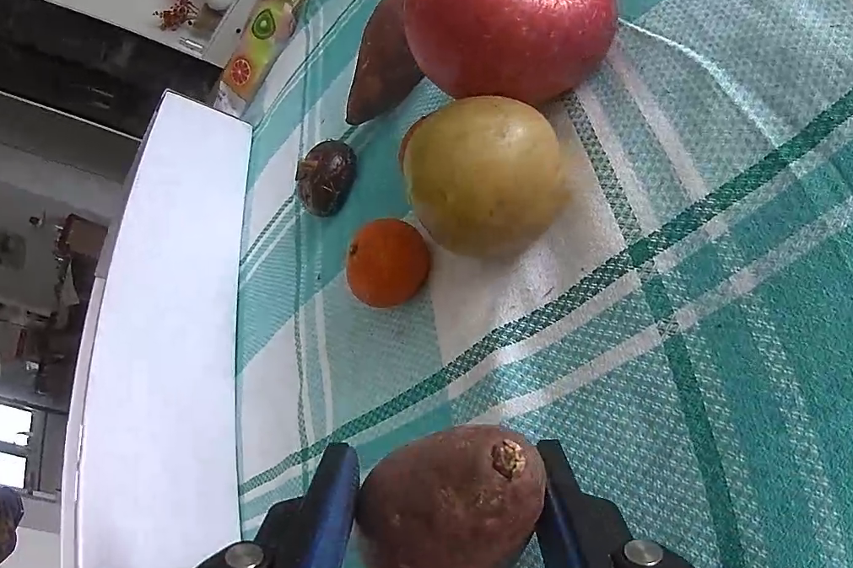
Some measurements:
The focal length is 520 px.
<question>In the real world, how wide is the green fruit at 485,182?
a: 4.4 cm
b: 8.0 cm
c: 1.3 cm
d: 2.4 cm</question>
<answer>a: 4.4 cm</answer>
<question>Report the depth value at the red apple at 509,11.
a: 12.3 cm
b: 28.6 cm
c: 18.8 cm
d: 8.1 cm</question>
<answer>a: 12.3 cm</answer>
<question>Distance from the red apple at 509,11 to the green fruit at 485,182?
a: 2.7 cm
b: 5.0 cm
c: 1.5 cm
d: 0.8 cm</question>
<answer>b: 5.0 cm</answer>
